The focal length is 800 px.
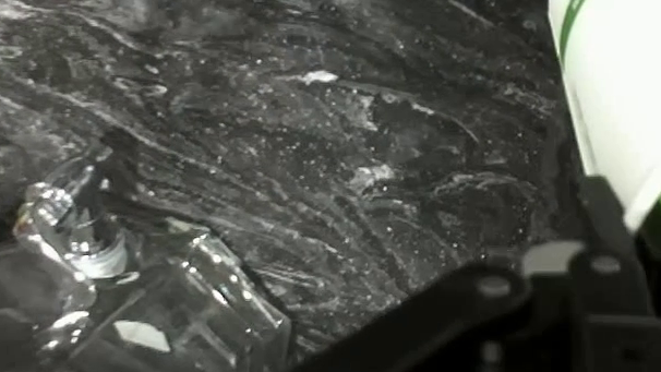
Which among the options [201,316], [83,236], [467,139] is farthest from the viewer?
[201,316]

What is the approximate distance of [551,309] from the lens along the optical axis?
0.122 meters

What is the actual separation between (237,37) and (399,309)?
29.7 centimetres

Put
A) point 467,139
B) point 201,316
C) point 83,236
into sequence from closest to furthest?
point 467,139, point 83,236, point 201,316

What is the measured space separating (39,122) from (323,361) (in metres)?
0.425

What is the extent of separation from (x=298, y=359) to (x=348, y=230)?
12.3 centimetres

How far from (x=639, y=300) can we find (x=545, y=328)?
15 millimetres

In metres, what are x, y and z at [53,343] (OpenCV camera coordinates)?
(-0.129, 0.074, 0.414)

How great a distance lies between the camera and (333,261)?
46.1 cm

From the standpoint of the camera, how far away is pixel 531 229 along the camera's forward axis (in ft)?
1.268

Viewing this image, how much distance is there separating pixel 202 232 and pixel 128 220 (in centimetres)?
5.1

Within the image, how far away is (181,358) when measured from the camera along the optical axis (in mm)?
450

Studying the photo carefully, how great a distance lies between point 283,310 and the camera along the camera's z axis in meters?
0.506

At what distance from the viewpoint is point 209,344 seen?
0.465 meters

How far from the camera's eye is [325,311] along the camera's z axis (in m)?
0.490

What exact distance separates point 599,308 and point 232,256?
1.298ft

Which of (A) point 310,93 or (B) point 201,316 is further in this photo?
(B) point 201,316

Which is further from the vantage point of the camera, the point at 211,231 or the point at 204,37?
the point at 211,231

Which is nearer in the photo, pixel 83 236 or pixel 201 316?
pixel 83 236

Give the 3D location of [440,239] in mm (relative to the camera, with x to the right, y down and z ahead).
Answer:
(57, 28, 416)

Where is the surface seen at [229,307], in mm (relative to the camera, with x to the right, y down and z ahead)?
(-57, 71, 491)

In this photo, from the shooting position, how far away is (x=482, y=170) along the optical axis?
1.239 ft

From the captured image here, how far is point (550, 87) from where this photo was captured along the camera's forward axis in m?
0.336
